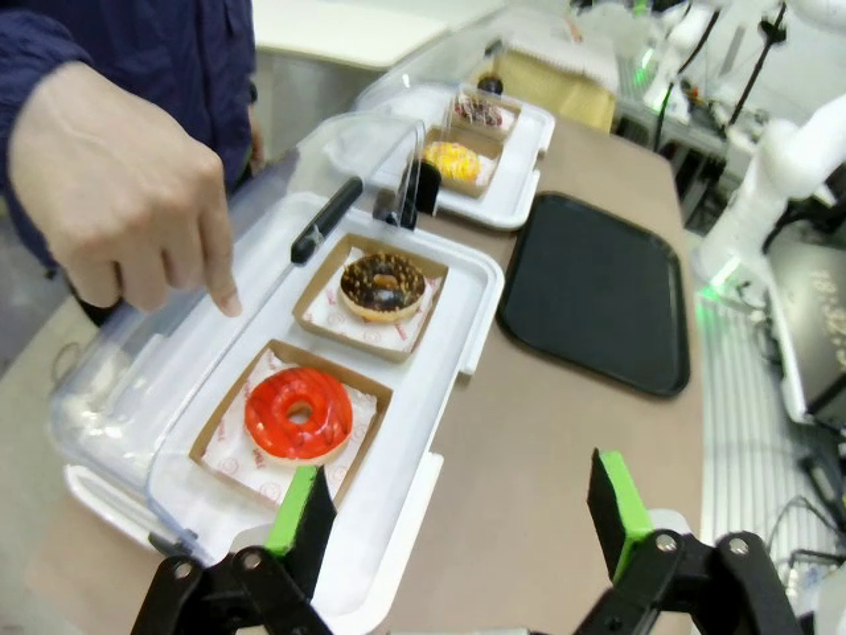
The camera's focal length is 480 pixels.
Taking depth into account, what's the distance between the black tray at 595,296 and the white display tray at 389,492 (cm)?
I'd say 38.6 cm.

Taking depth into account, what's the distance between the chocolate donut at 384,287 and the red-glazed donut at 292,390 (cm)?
I'd say 16.4 cm.

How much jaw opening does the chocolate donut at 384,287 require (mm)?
I'd put it at 90 mm.

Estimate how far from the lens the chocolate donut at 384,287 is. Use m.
I'd say 0.513 m.

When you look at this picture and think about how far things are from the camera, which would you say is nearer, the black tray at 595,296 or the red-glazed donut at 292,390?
The red-glazed donut sits closer.

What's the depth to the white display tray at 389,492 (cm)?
39.6 cm, roughly.

